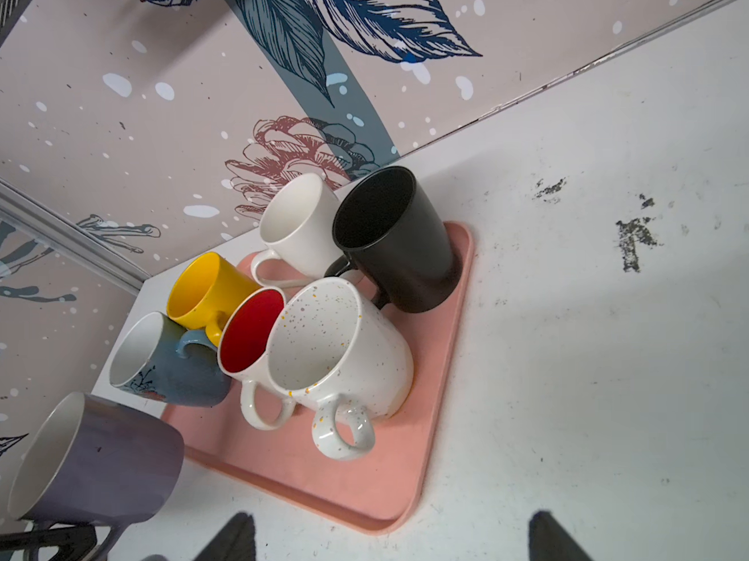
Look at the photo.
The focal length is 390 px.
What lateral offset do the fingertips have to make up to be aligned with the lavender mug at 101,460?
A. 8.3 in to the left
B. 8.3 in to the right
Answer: A
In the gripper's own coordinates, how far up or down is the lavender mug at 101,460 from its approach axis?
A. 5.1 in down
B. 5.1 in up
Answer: A
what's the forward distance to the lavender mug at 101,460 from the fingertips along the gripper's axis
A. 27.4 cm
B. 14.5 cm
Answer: B
